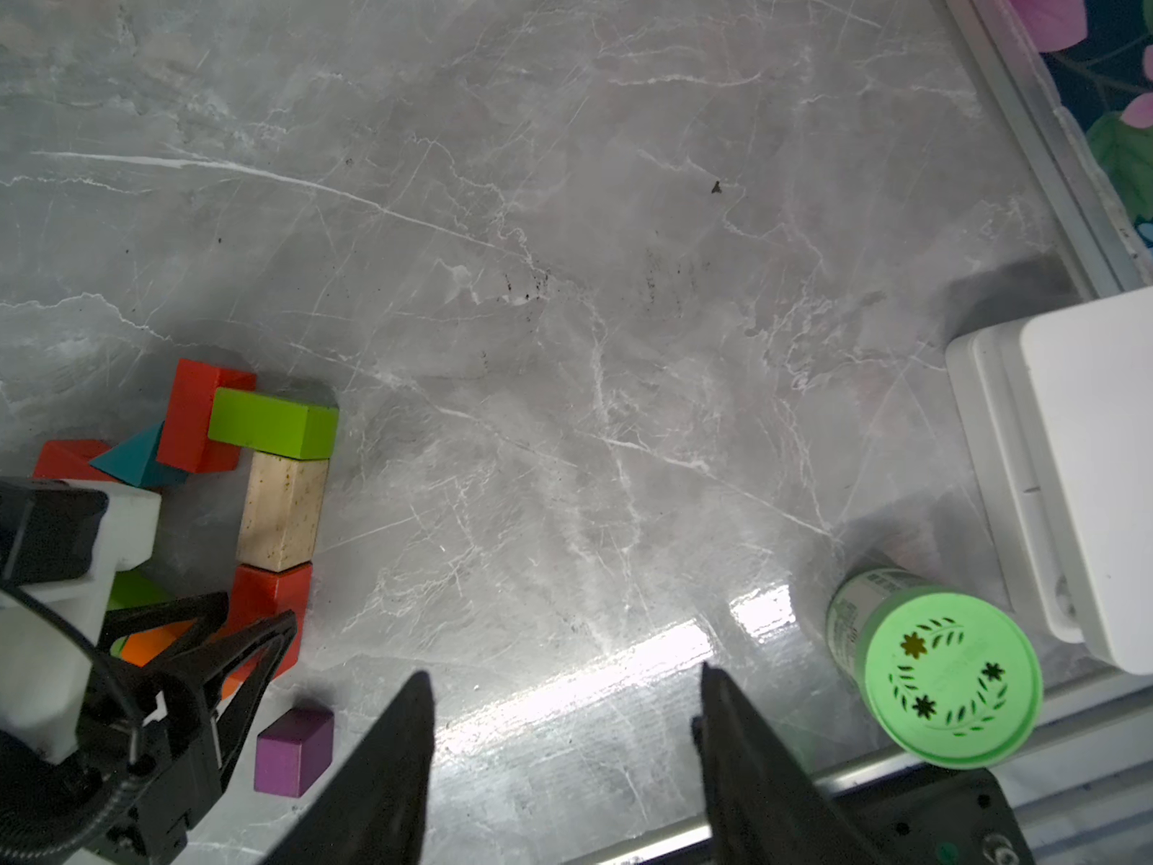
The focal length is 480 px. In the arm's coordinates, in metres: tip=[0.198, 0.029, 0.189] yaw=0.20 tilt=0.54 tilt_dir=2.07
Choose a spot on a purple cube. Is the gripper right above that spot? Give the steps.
Purple cube: at (292, 750)
Going straight down, the gripper lands at: (604, 539)
Offset right in the picture ≈ -0.172 m
Offset up in the picture ≈ -0.111 m
Picture right, in the arm's axes = (cos(yaw), sin(yaw)) = (cos(0.20), sin(0.20)) = (0.980, 0.199)
Picture up, in the arm's axes = (-sin(yaw), cos(yaw)) = (-0.199, 0.980)
Move = offset right × picture right + offset up × picture up = -0.172 × (0.980, 0.199) + (-0.111) × (-0.199, 0.980) = (-0.146, -0.143) m
Goal = tip + move = (0.198, 0.029) + (-0.146, -0.143) = (0.052, -0.114) m
Distance to move = √((-0.146)² + (-0.143)²) = 0.204 m
Lined up (within 0.02 m)? 0.204 ≥ 0.02, so no
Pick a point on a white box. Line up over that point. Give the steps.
White box: at (1114, 465)
Going straight down, the gripper lands at: (604, 539)
Offset right in the picture ≈ 0.214 m
Offset up in the picture ≈ 0.042 m
Picture right, in the arm's axes = (cos(yaw), sin(yaw)) = (cos(0.20), sin(0.20)) = (0.980, 0.199)
Picture up, in the arm's axes = (-sin(yaw), cos(yaw)) = (-0.199, 0.980)
Move = offset right × picture right + offset up × picture up = 0.214 × (0.980, 0.199) + 0.042 × (-0.199, 0.980) = (0.201, 0.084) m
Goal = tip + move = (0.198, 0.029) + (0.201, 0.084) = (0.399, 0.113) m
Distance to move = √(0.201² + 0.084²) = 0.218 m
Lined up before moving (within 0.02 m)? 0.218 ≥ 0.02, so no
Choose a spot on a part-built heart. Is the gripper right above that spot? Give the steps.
Part-built heart: at (192, 420)
Going straight down, the gripper lands at: (604, 539)
Offset right in the picture ≈ -0.240 m
Offset up in the picture ≈ 0.063 m
Picture right, in the arm's axes = (cos(yaw), sin(yaw)) = (cos(0.20), sin(0.20)) = (0.980, 0.199)
Picture up, in the arm's axes = (-sin(yaw), cos(yaw)) = (-0.199, 0.980)
Move = offset right × picture right + offset up × picture up = -0.240 × (0.980, 0.199) + 0.063 × (-0.199, 0.980) = (-0.248, 0.014) m
Goal = tip + move = (0.198, 0.029) + (-0.248, 0.014) = (-0.050, 0.043) m
Distance to move = √((-0.248)² + 0.014²) = 0.248 m
Lined up (within 0.02 m)? 0.248 ≥ 0.02, so no
